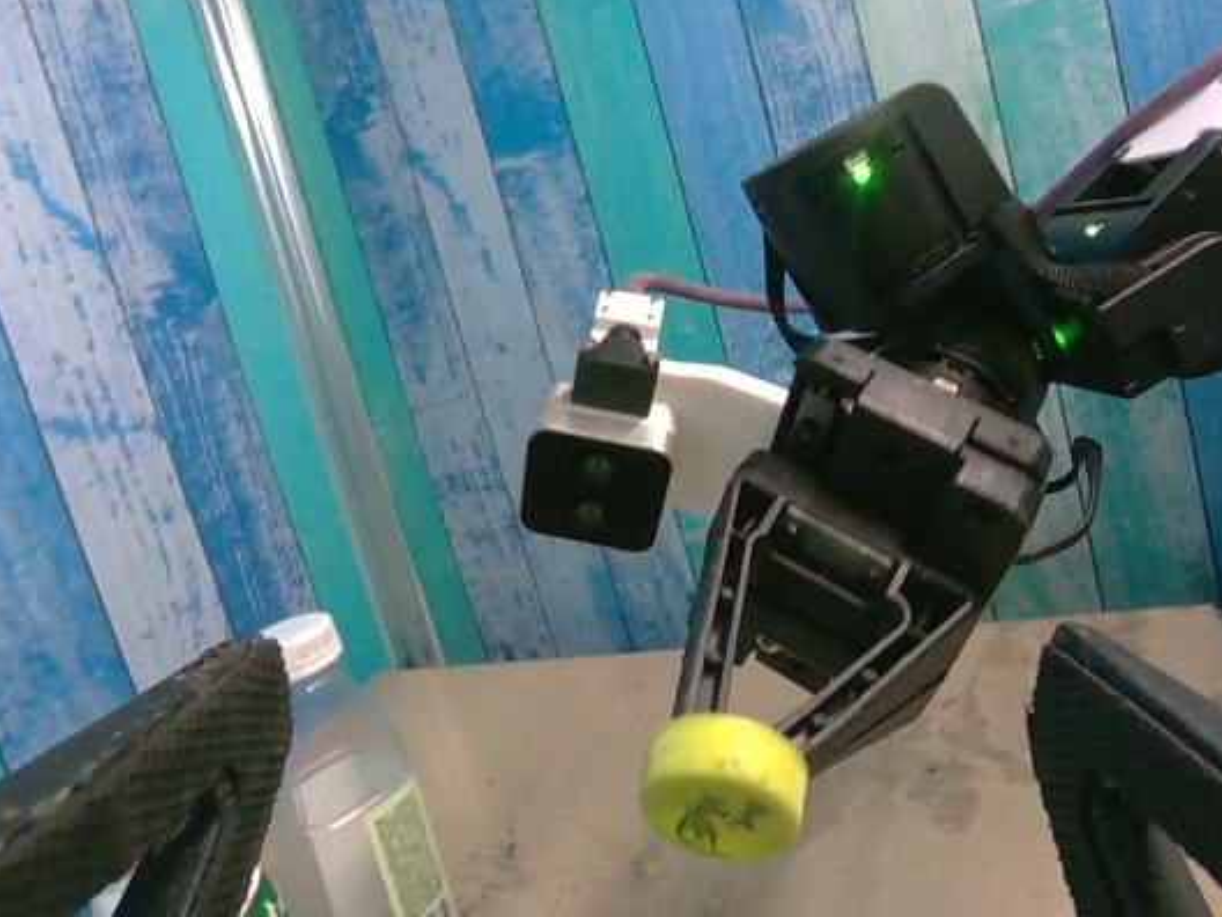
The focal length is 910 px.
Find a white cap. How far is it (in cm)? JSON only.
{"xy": [311, 640], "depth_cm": 40.6}
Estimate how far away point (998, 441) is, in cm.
20.8
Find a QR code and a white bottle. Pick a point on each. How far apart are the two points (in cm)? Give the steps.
QR code: at (399, 825), depth ≈ 41.5 cm
White bottle: at (352, 848), depth ≈ 40.1 cm
Gap in the image plane ≈ 1.8 cm
Depth gap = 41.5 - 40.1 = 1.4 cm
Straight-line distance = √(gap in the image plane² + depth gap²) = √(1.8² + 1.4²) = 2.3 cm
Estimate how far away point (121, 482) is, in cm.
68.3
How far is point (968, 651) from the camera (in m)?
0.630
